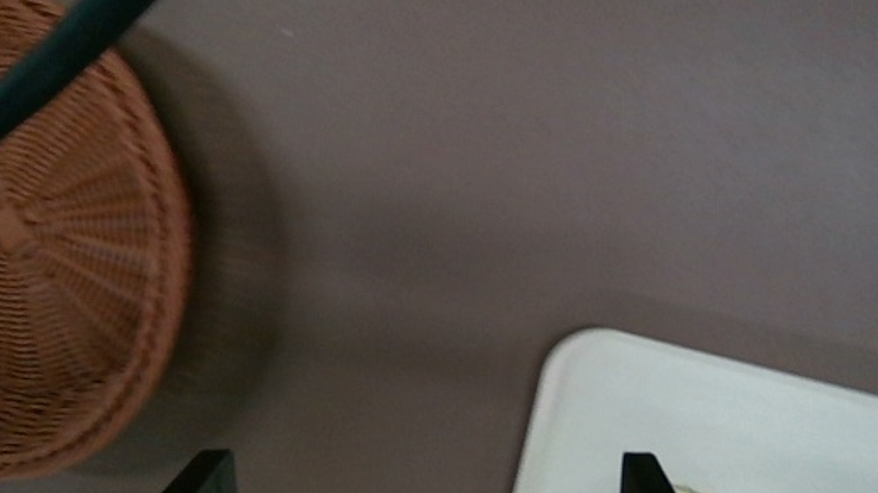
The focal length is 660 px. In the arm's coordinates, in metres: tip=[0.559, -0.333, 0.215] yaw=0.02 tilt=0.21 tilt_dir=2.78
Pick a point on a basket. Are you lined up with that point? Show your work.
Basket: pixel (38, 258)
Spot straight below the gripper: (531, 308)
Gap right in the image ≈ -0.308 m
Gap up in the image ≈ 0.029 m
Image right, in the arm's axes = (cos(yaw), sin(yaw)) = (cos(0.02), sin(0.02)) = (1.000, 0.020)
Image up, in the arm's axes = (-sin(yaw), cos(yaw)) = (-0.020, 1.000)
Move = gap right · image right + gap up · image up = -0.308 · (1.000, 0.020) + 0.029 · (-0.020, 1.000) = (-0.309, 0.023) m
New position = tip + move = (0.559, -0.333) + (-0.309, 0.023) = (0.250, -0.310) m
Distance to move = √((-0.309)² + 0.023²) = 0.310 m
Lined up (within 0.02 m)? 0.310 ≥ 0.02, so no
